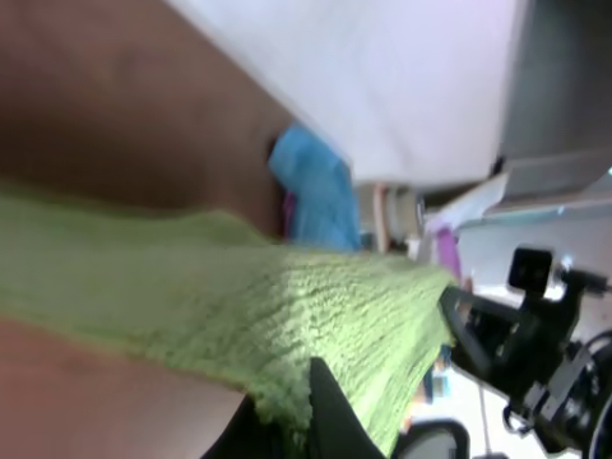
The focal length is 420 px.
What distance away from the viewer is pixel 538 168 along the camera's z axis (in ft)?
5.154

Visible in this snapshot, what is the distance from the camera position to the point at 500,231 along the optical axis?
3.020 m

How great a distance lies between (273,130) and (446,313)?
41.1cm

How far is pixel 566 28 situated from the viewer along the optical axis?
2.176 ft

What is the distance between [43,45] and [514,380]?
0.413 m

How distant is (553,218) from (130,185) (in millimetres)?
3192

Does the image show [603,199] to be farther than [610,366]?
Yes

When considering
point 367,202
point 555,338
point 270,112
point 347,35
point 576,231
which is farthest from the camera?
point 576,231

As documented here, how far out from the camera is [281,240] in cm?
61.4

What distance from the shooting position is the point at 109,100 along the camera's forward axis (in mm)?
328

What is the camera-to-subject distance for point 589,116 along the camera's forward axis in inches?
42.12

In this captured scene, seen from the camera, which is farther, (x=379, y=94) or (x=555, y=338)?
(x=379, y=94)

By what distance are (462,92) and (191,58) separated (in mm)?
541

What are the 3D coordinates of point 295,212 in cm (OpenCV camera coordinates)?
(-1.7, -2.6, 63.1)

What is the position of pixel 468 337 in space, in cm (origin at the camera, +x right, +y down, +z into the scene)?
(12.5, 8.3, 32.3)

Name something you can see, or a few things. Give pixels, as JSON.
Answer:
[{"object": "cloth", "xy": [200, 306]}]

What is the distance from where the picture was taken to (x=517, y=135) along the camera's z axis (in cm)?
113.7

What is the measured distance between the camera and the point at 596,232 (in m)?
2.846
